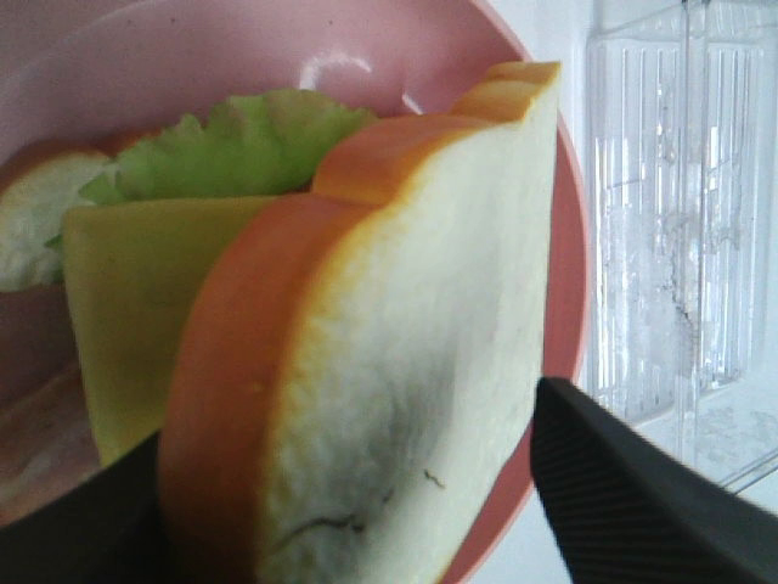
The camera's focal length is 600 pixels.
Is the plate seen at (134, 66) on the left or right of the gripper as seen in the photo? Left.
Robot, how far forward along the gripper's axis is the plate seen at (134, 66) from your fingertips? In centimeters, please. 5.2 centimeters.
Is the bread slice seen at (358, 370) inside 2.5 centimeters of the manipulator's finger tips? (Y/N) N.
